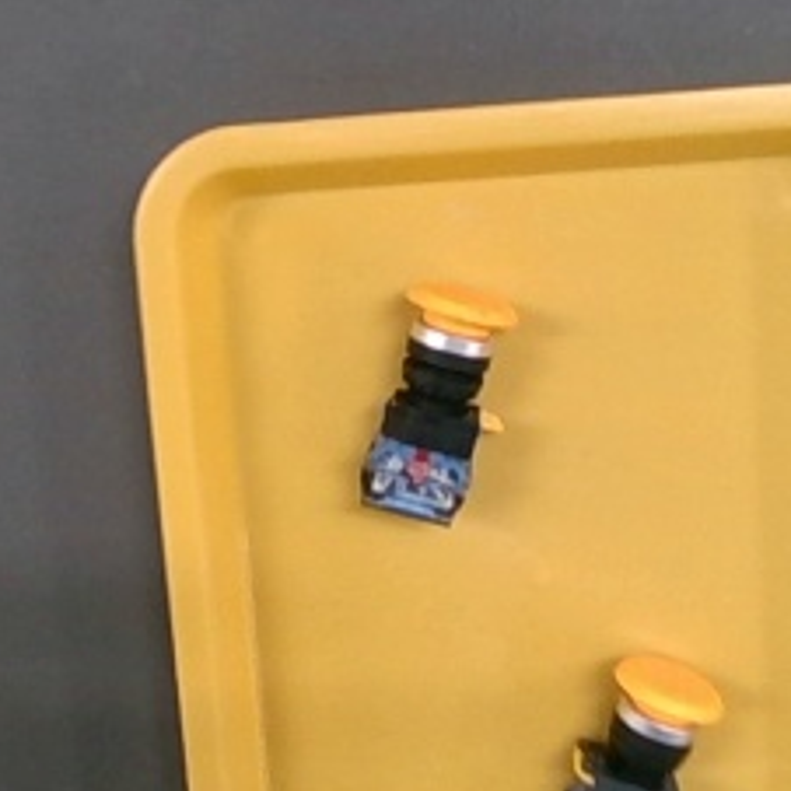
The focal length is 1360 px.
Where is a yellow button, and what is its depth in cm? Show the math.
Position in the image: (659, 684)
Edges: (616, 665), (720, 717)
Apparent span = √((720 − 616)² + (717 − 665)²) = 116 px
True span ≈ 3.9 cm
Distance = focal length × true span / apparent span = 1360 × 3.9 / 116 = 45.7 cm
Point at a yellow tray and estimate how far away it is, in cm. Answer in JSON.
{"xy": [708, 484], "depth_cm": 48.9}
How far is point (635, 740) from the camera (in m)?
0.472
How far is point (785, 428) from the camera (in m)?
0.483
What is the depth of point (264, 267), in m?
0.490
